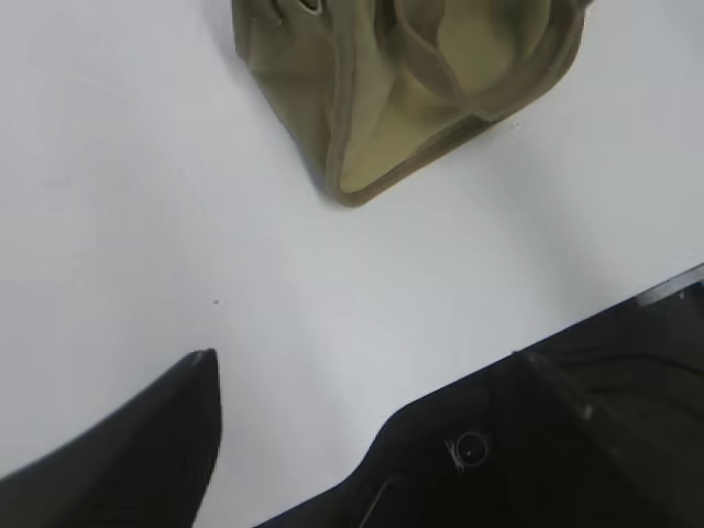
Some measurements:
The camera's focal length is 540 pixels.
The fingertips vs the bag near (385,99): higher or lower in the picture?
lower

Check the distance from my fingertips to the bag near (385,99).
0.248 m

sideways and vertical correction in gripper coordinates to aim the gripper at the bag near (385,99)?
right: 0.015 m; up: 0.042 m

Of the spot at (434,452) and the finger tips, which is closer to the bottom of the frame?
the spot at (434,452)

